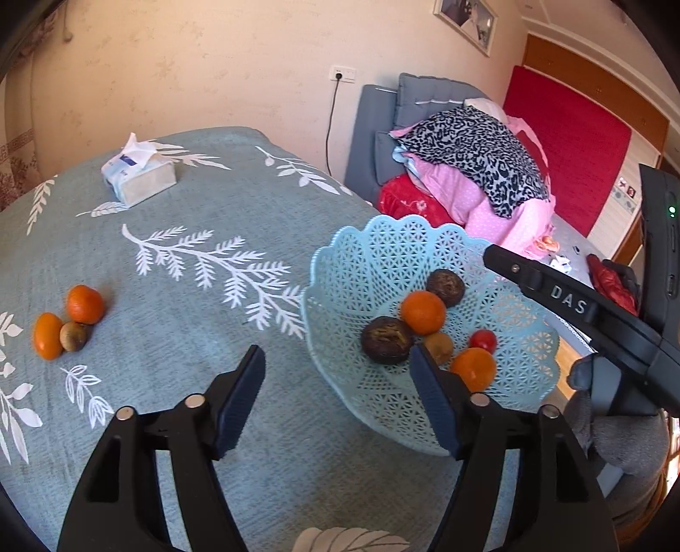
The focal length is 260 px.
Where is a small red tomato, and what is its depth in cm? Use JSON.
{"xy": [483, 338], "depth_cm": 19.4}
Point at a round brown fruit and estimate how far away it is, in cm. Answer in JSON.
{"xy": [386, 338], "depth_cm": 18.4}
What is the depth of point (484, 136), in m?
1.087
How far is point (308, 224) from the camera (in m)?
0.301
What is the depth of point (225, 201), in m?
0.310
